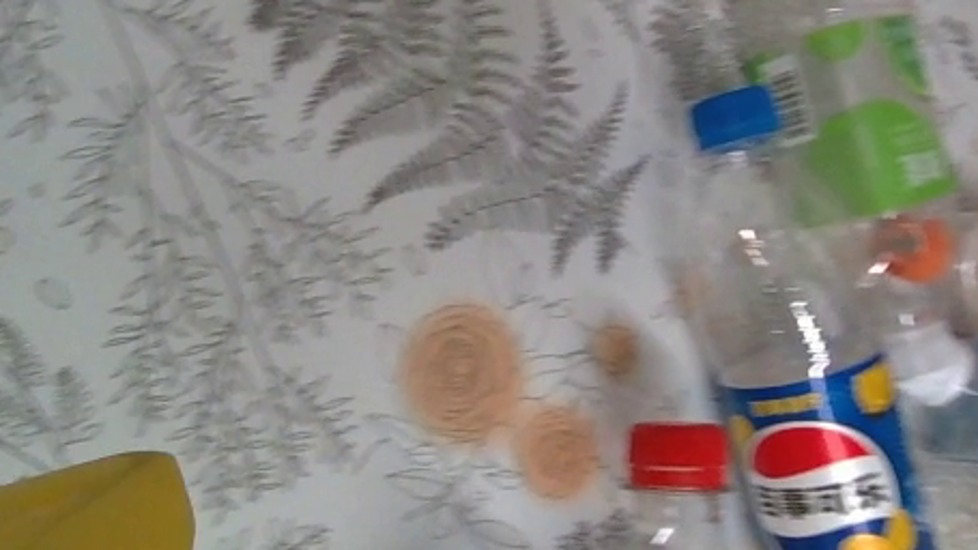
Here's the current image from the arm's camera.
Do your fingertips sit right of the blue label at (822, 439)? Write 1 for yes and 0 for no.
0

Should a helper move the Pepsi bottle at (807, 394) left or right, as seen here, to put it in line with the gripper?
left

